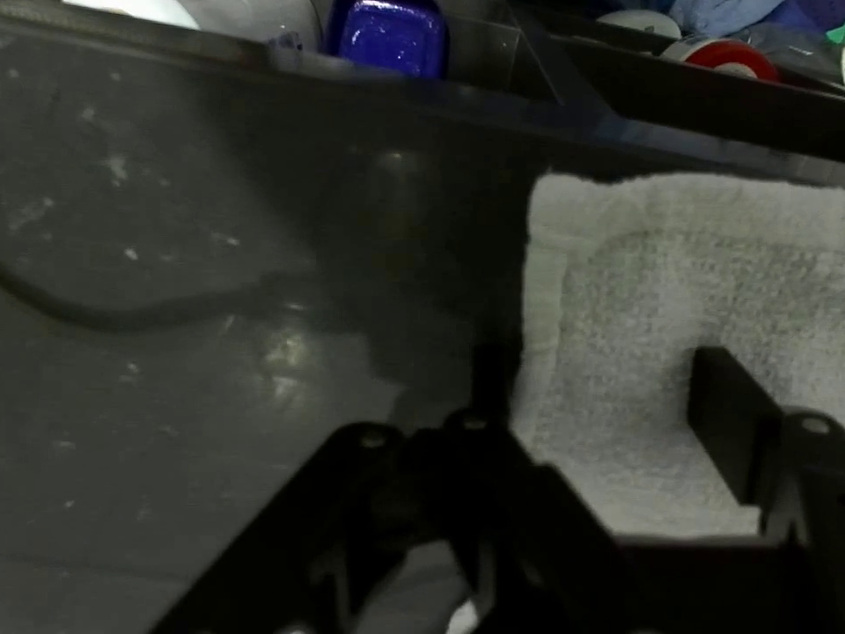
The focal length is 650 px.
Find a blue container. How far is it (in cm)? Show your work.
Position in the image: (388, 33)
Edge pixels: (326, 39), (447, 39)
Span in the image = 447 - 326 = 121 px
True span ≈ 7.5 cm
Depth = focal length × true span / span in the image = 650 × 7.5 / 121 = 40.3 cm
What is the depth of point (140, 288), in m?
0.162
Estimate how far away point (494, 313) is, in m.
0.167
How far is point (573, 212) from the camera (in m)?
0.149
